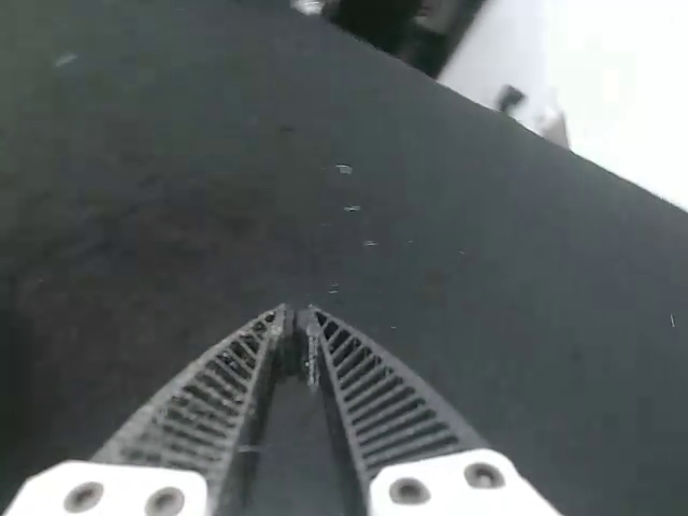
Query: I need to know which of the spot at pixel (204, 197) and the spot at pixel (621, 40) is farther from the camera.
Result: the spot at pixel (621, 40)
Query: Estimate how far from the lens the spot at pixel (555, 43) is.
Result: approx. 139.7 cm
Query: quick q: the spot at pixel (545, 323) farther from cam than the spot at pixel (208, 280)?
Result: yes
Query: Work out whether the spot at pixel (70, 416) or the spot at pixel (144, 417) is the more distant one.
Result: the spot at pixel (70, 416)
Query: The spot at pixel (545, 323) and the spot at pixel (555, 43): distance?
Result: approx. 136.0 cm
